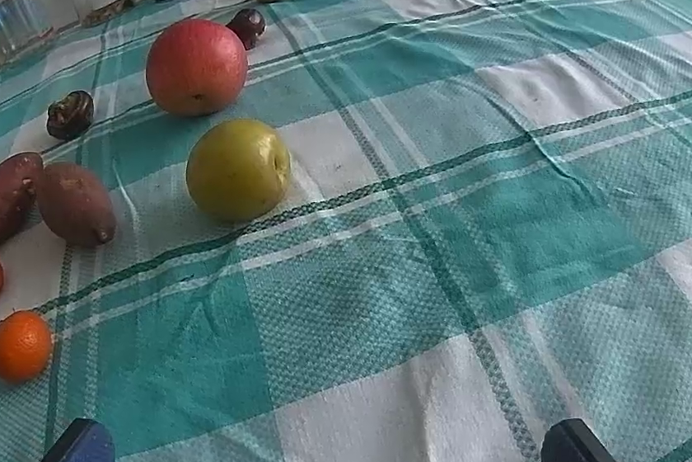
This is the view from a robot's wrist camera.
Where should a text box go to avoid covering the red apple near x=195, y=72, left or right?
right
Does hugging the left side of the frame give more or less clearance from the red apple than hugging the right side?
less
